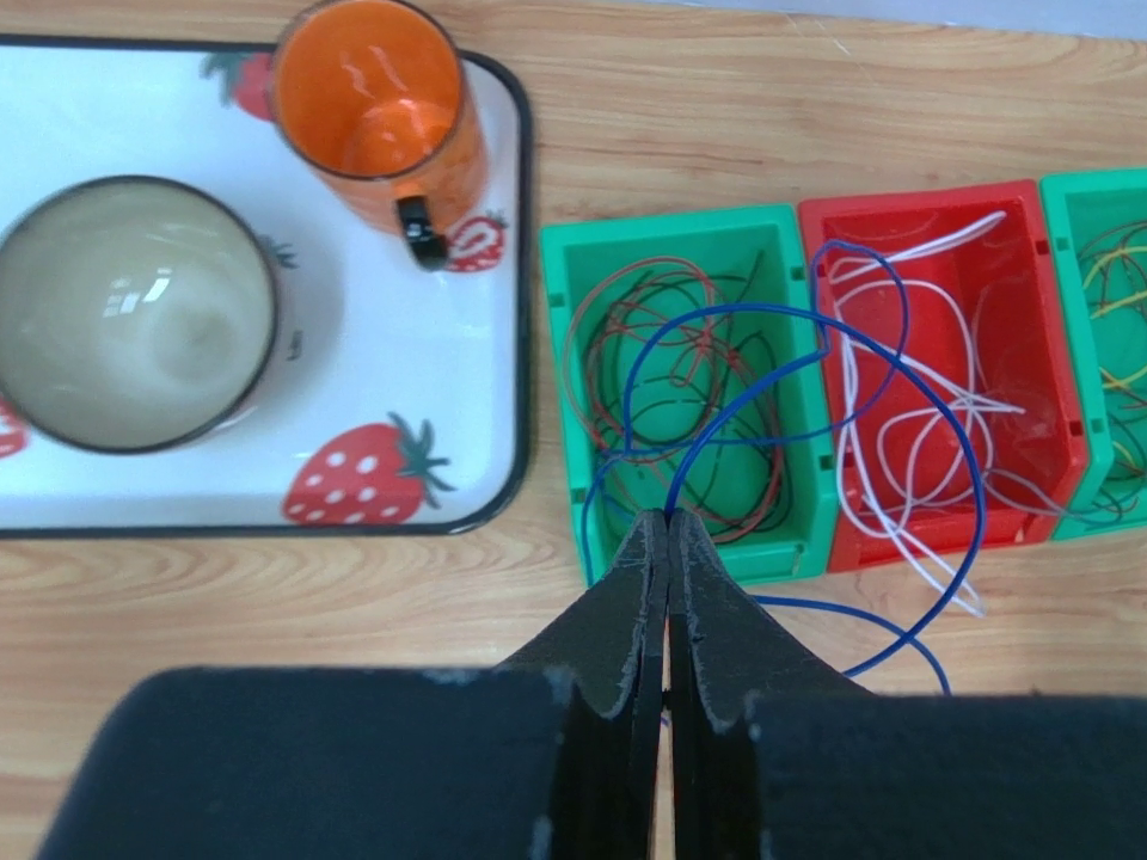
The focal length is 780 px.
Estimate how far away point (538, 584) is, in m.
0.414
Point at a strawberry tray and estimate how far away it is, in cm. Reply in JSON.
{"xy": [378, 443], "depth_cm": 41.2}
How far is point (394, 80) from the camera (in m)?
0.400
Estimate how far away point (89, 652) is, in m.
0.393
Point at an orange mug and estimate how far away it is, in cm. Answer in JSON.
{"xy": [372, 105], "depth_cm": 41.1}
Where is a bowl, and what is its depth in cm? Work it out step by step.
Pixel: (128, 296)
Edges: (127, 177), (127, 452)
Size in pixels = 452 − 177 = 275 px
Physical size ≈ 12.7 cm
Depth = focal length × physical size ÷ size in pixels = 780 × 12.7 ÷ 275 = 36.0 cm
